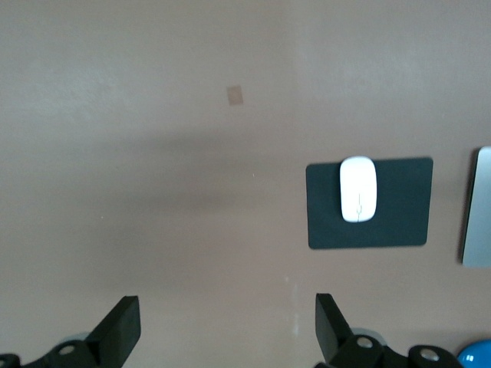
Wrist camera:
From the image, the width of the mouse at (357, 170) is estimated at 2.3 inches.
The physical length of the mouse at (357, 170) comes to roughly 4.4 inches.
